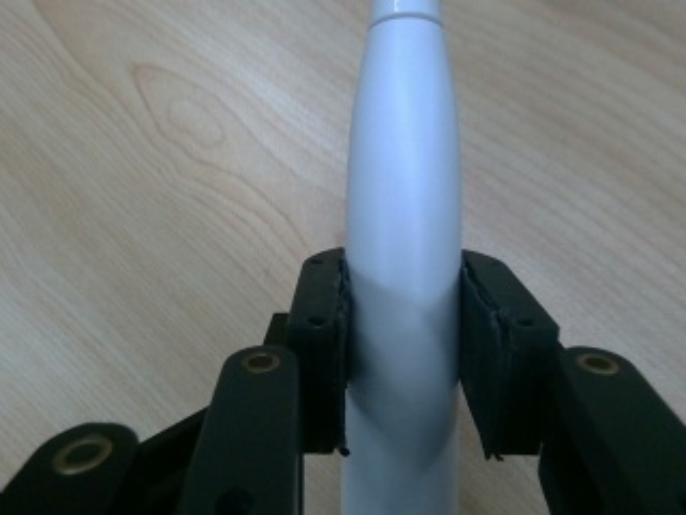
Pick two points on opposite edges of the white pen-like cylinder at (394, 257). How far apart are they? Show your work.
Real span ≈ 2.2 cm
Opposite edges: (348, 257), (459, 258)
Span in pixels = √((459 - 348)² + (258 - 257)²) = 111 px
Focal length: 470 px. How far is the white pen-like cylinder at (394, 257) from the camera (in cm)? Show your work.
Depth = focal length × real span / span in pixels = 470 × 2.2 / 111 = 9.3 cm
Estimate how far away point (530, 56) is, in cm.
15.3
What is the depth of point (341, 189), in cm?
15.3
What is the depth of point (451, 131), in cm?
9.5
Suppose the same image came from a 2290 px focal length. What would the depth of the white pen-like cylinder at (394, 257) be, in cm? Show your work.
Depth = focal length × real span / span in pixels = 2290 × 2.2 / 111 = 45.4 cm
